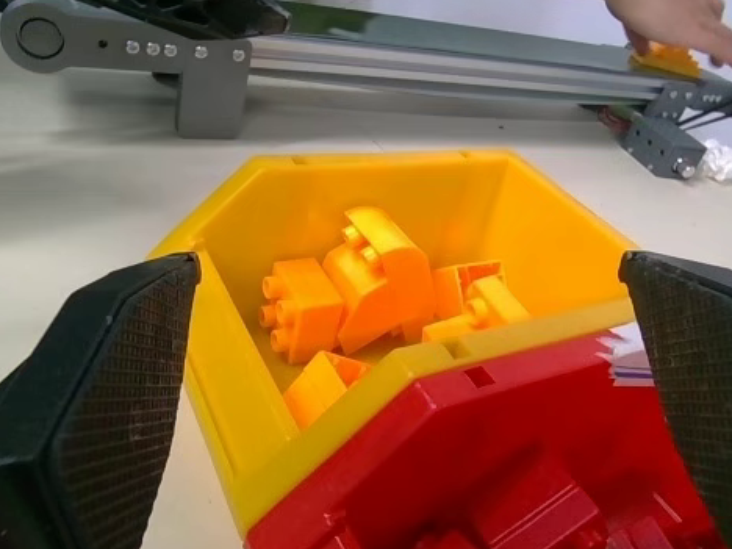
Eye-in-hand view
Question: In this picture, how far from the camera is pixel <584, 111>? [inches] Just the number.
Answer: 26.6

Question: Pixel <584, 111> from pixel <283, 434>, distance? [inches] Just the number.
Answer: 23.8

Question: Which is farther from the spot the photo was taken from, pixel <335, 55> or pixel <246, 174>?
Answer: pixel <335, 55>

Question: Determine whether pixel <150, 121> is positioned farther from the camera than pixel <653, 354>.
Answer: Yes

Question: What is the depth value of pixel <283, 434>? [inches] Just the number.
Answer: 6.9

Question: What's the 3D distance pixel <335, 55> to pixel <150, 121>? [inches] Just the number.
Answer: 5.4

Question: How far is pixel <324, 362> away from pixel <653, 354>? [inches] Just the number.
Answer: 4.7

Question: How far off is pixel <324, 362> from whoever took this picture? [inches] Just the number.
Answer: 7.9

